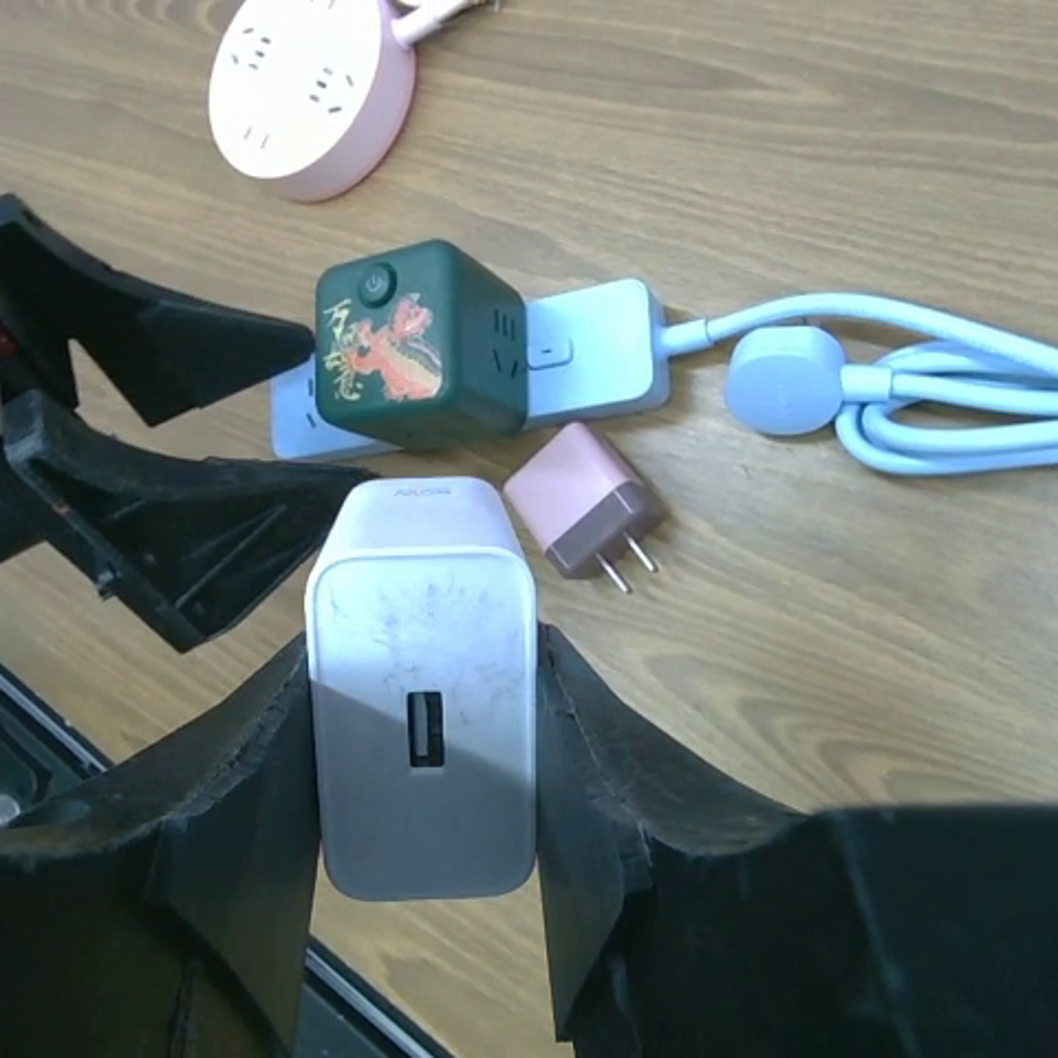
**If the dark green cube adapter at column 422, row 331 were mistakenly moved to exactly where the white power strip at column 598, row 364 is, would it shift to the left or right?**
Right

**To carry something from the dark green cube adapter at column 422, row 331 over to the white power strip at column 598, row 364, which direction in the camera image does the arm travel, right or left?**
Right

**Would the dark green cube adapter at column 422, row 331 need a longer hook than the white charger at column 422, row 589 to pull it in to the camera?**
Yes

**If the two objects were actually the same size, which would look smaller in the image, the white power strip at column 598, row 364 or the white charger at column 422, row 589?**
The white power strip

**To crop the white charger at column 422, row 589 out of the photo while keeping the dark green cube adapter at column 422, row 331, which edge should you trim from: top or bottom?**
Bottom

